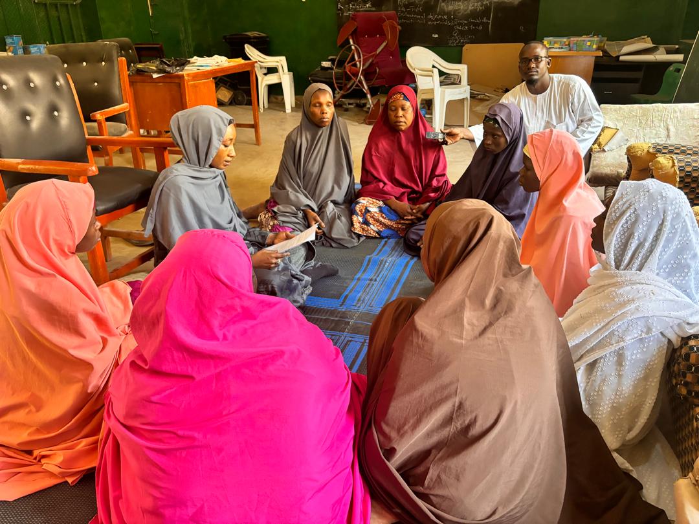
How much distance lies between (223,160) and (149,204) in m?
0.42

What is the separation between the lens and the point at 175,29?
24.6 ft

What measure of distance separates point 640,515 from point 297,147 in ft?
9.18

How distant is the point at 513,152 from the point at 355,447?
2.24 meters

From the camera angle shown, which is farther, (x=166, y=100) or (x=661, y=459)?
(x=166, y=100)

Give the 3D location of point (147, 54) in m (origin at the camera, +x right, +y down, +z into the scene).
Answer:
(-2.54, -2.62, 6.54)

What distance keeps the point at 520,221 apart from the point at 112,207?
2238mm

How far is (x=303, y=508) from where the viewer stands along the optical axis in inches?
44.4

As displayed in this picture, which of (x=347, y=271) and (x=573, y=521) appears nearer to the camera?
(x=573, y=521)

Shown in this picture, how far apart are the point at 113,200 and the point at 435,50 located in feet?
18.8

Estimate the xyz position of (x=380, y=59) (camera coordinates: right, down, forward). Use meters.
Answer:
(0.41, -2.64, 6.76)

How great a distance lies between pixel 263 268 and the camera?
2.49m

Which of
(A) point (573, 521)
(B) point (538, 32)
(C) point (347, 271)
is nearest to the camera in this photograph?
(A) point (573, 521)

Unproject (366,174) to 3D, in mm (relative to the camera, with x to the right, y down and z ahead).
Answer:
(116, -614, 3637)

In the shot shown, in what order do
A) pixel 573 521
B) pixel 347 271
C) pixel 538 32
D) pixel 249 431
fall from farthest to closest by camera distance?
pixel 538 32 → pixel 347 271 → pixel 573 521 → pixel 249 431

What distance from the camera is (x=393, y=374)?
4.07 feet

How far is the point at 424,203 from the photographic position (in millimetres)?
3471

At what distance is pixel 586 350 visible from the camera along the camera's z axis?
4.85 ft

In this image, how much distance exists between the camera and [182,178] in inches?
96.2

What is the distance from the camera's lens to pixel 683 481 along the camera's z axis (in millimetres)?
1059

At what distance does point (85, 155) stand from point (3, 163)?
0.61 meters

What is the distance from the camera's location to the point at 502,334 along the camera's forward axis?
1.23m
